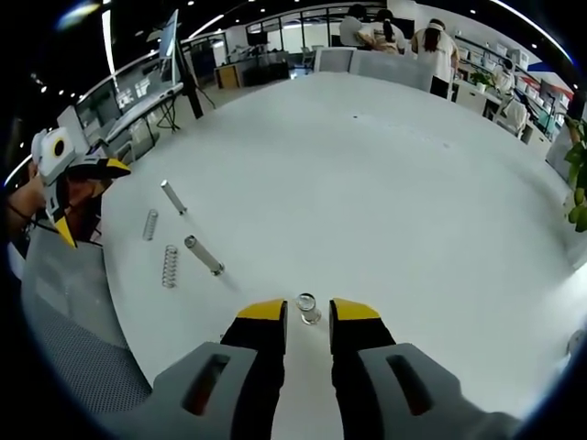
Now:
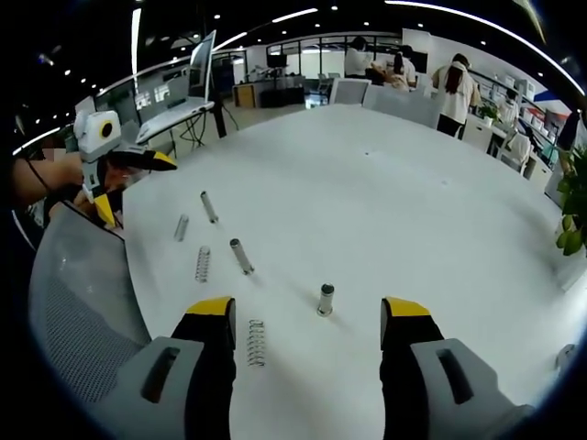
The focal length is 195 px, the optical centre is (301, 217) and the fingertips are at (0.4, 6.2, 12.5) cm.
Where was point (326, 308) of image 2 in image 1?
[312, 316]
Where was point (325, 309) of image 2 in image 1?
[311, 317]
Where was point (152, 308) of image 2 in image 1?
[126, 319]
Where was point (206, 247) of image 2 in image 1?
[173, 245]
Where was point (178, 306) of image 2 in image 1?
[149, 316]
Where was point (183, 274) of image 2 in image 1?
[152, 278]
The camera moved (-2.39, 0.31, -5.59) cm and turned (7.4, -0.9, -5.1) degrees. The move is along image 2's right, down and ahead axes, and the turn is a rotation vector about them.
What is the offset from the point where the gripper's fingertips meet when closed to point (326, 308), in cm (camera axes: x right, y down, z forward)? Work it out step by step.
Same point in image 1: (312, 316)
Lens distortion: small
Corrected for the turn = (312, 316) rotated by (-7.4, 0.9, 5.1) degrees = (305, 351)
Parallax in y = 351 - 308 = 43 px
Pixels from centre = 351 - 217 = 134 px
Depth = (focal length × move down - pixels from centre × move ahead) / parallax = (195 × 0.31 - 134 × (-5.59)) / 43 = (60.45 - (-749.06)) / 43 = 809.51 / 43 = 18.8 cm
Right of the camera ≈ 2.6 cm
Down from the camera ≈ 9.6 cm
Offset = (right, down, depth) - fingertips = (2.6, 9.6, 18.8) - (0.4, 6.2, 12.5) = (2.2, 3.4, 6.3) cm
Between the fingers? no
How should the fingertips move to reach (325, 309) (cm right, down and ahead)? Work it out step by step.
Same point in image 1: (311, 317)
Lens distortion: small
Corrected for the turn = (311, 317) rotated by (-7.4, 0.9, 5.1) degrees = (304, 352)
Parallax in y = 352 - 309 = 43 px
Pixels from centre = 352 - 217 = 135 px
Depth = (focal length × move down - pixels from centre × move ahead) / parallax = (195 × 0.31 - 135 × (-5.59)) / 43 = (60.45 - (-754.65)) / 43 = 815.1 / 43 = 19.0 cm
Right of the camera ≈ 2.5 cm
Down from the camera ≈ 9.8 cm
Offset = (right, down, depth) - fingertips = (2.5, 9.8, 19.0) - (0.4, 6.2, 12.5) = (2.1, 3.6, 6.5) cm
Between the fingers? no
